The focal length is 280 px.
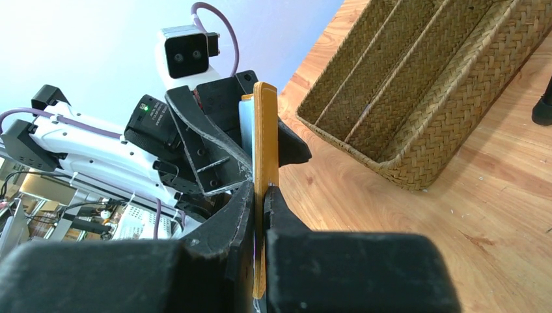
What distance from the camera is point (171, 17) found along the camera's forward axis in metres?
0.664

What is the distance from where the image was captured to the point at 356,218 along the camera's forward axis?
357 millimetres

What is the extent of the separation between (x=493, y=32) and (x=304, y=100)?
278 mm

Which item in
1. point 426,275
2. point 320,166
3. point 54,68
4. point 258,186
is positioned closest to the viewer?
point 426,275

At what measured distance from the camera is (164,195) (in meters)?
0.501

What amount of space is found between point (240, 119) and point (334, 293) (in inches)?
9.15

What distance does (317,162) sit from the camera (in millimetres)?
479

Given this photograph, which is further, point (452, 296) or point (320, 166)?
point (320, 166)

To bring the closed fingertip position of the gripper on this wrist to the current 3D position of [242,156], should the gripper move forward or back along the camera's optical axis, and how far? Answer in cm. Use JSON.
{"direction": "forward", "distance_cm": 5.2}

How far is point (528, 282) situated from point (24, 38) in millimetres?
903

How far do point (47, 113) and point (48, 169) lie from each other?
0.115m

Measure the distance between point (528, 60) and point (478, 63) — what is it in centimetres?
6.6

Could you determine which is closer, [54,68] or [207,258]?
[207,258]

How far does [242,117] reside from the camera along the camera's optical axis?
0.248m

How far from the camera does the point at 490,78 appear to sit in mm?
266

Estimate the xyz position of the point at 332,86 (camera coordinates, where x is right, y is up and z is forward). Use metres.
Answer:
(0.106, 0.121, 0.496)

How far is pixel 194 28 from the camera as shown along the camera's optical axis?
272 mm

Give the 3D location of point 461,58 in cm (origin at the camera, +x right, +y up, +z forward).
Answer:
(23.0, 11.8, 33.8)

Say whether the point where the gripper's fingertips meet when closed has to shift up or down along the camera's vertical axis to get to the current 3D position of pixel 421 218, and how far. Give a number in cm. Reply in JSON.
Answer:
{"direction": "down", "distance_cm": 4.8}

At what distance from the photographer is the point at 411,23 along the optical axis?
405mm

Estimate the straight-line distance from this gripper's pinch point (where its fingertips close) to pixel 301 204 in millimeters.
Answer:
322

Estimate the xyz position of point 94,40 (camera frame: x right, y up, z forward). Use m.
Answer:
(-0.416, 0.266, 0.642)

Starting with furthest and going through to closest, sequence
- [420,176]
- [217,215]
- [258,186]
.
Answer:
[420,176], [258,186], [217,215]

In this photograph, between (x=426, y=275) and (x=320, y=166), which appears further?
(x=320, y=166)

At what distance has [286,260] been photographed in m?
0.032

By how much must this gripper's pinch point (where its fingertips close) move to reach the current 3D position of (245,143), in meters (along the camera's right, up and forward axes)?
(-0.018, 0.028, 0.097)

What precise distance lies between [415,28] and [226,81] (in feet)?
1.028
